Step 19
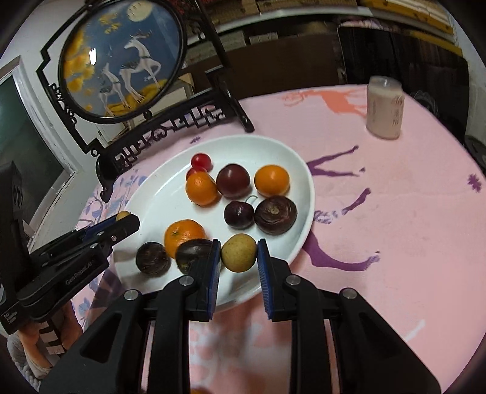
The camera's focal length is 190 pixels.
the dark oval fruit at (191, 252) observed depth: 0.145m
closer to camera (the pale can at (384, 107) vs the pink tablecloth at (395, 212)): The pink tablecloth
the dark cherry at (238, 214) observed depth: 0.178m
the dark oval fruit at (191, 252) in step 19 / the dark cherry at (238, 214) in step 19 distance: 0.058m
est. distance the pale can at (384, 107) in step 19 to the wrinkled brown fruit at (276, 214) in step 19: 0.225m
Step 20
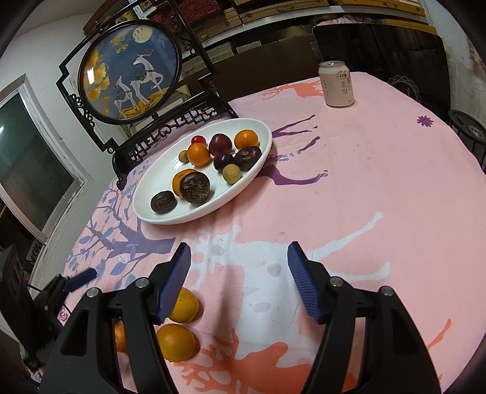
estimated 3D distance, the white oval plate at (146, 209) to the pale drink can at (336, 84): 0.401m
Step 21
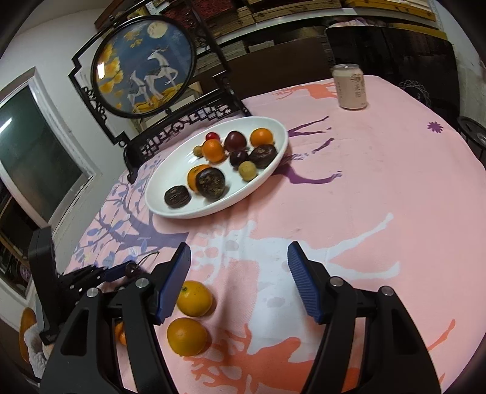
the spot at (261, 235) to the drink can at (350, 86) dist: 0.313m
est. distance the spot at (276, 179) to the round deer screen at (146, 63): 0.450m
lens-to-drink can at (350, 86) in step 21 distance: 0.259m
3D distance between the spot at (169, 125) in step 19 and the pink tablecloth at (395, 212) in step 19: 0.434m
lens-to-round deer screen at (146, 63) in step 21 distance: 0.347m
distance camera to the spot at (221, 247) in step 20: 0.196m
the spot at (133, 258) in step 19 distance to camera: 0.196m
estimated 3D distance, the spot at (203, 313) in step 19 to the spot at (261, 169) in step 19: 0.161m
